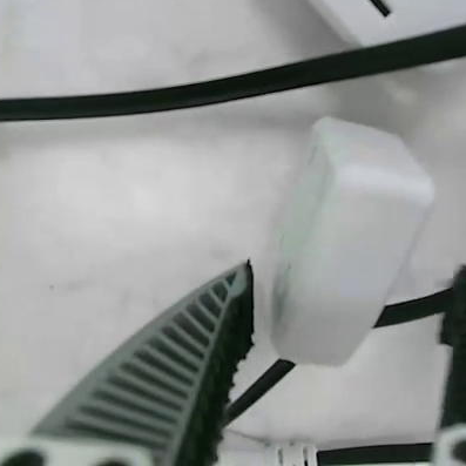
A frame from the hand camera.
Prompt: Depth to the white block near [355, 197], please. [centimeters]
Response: Around 9 centimeters.

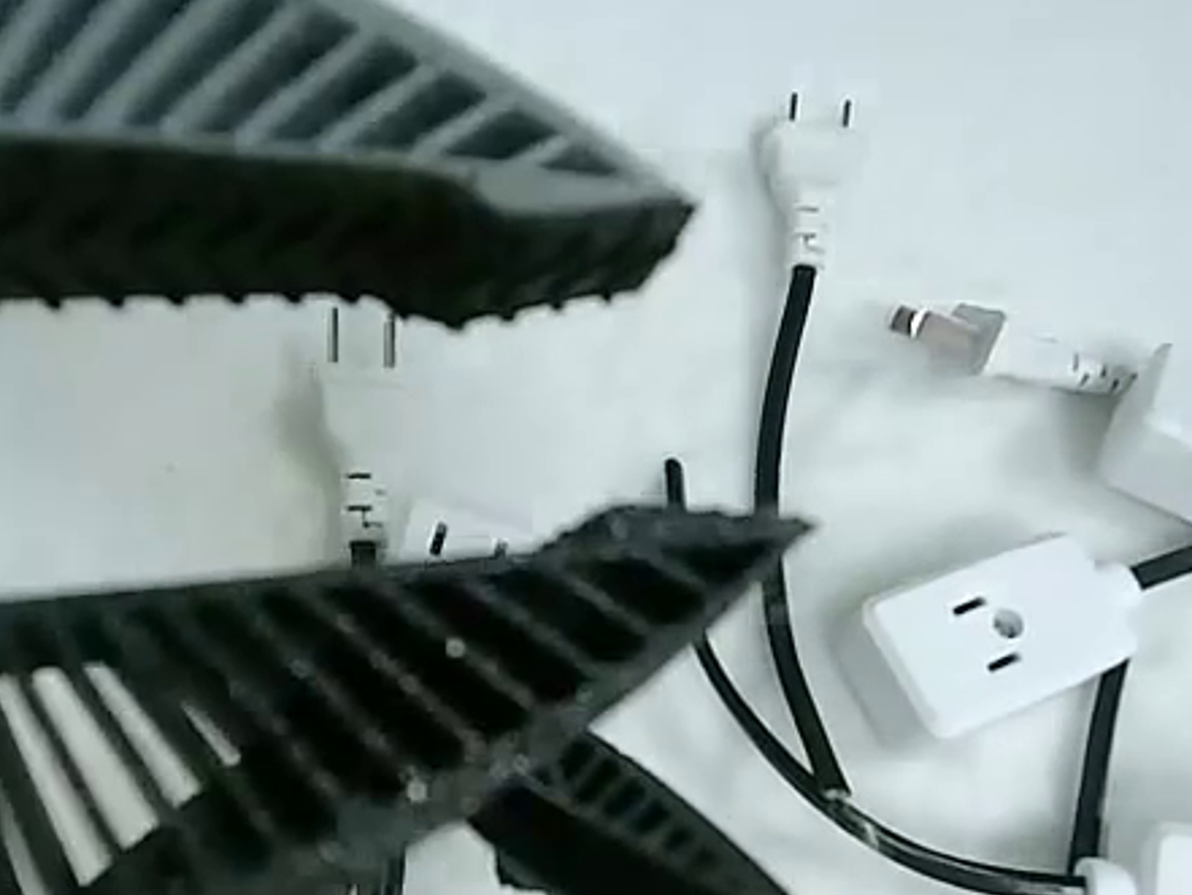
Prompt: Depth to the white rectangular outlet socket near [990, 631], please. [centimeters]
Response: Around 23 centimeters.

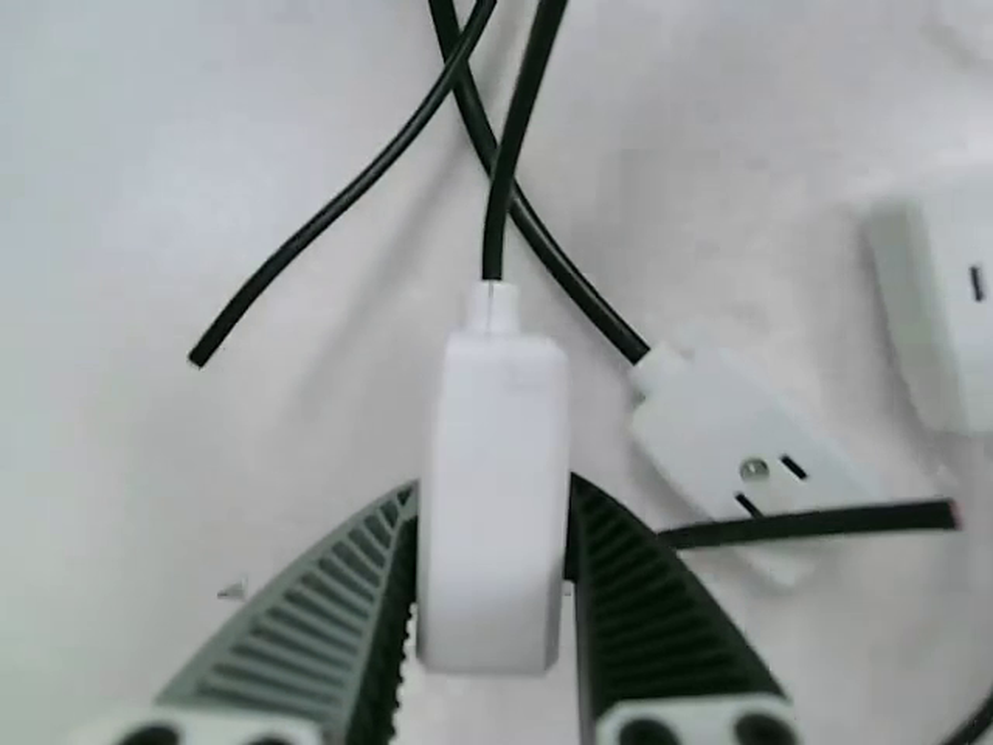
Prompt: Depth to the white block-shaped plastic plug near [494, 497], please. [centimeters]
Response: Around 10 centimeters.

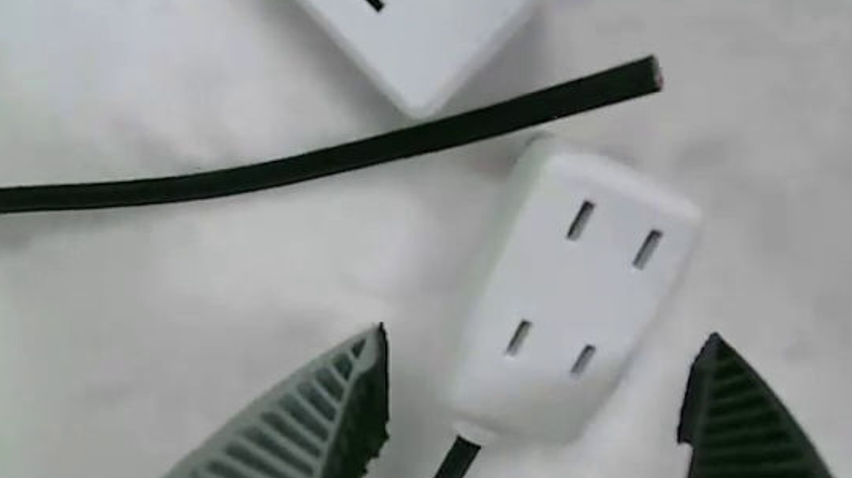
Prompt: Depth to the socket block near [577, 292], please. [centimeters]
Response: Around 13 centimeters.

